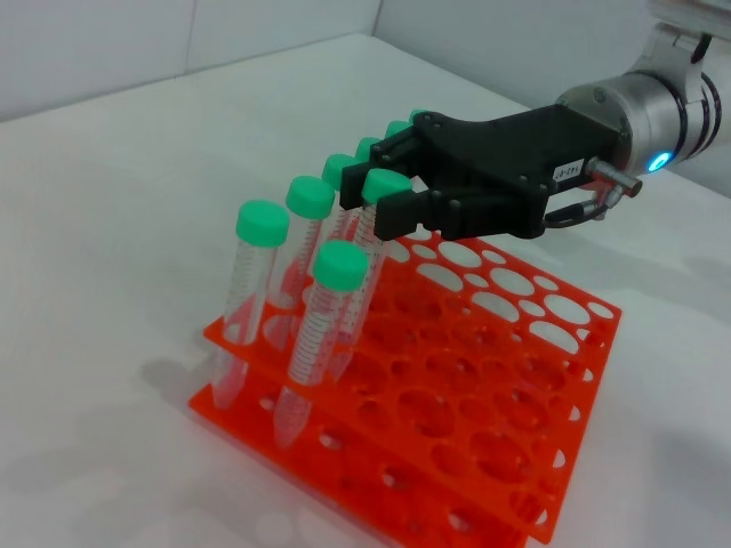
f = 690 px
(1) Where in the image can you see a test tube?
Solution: (363, 257)
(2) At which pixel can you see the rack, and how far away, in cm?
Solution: (451, 383), 34 centimeters
